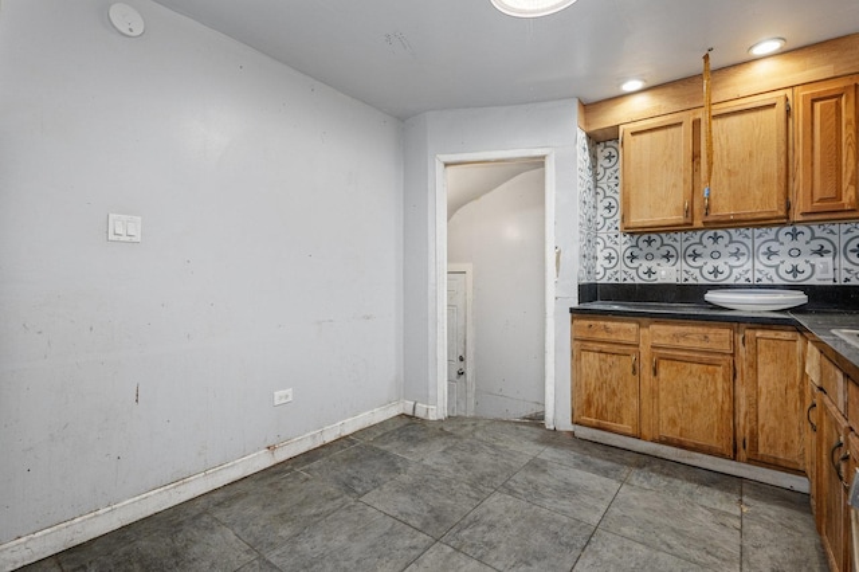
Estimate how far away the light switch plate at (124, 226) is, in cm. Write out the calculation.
Edge pixels: (107, 227), (142, 227)
True size ≈ 15.4 cm
Size in pixels = 142 − 107 = 35 px
Focal length ≈ 410 px
Distance = focal length × true size ÷ size in pixels = 410 × 15.4 ÷ 35 = 180.4 cm
